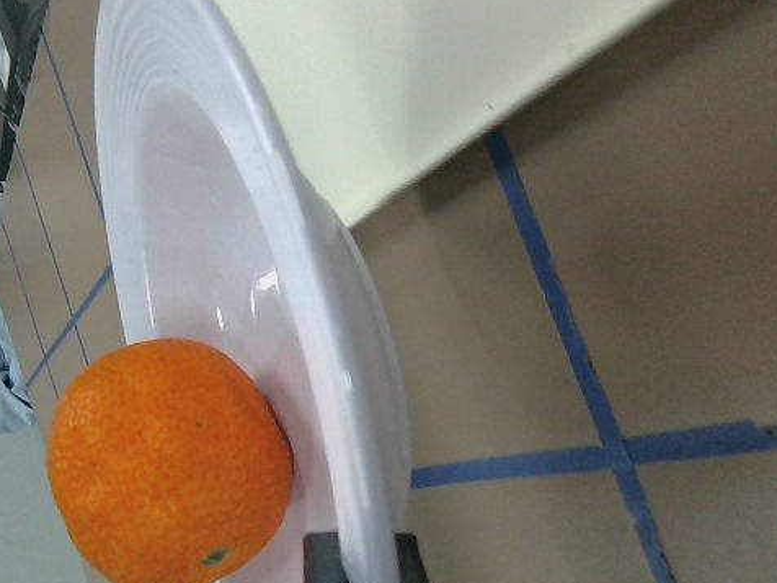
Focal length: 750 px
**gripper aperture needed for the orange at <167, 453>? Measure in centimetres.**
About 5.7cm.

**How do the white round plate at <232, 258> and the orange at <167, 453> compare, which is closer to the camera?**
The orange.

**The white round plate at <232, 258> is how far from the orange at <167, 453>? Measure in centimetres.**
Looks like 7.1cm.

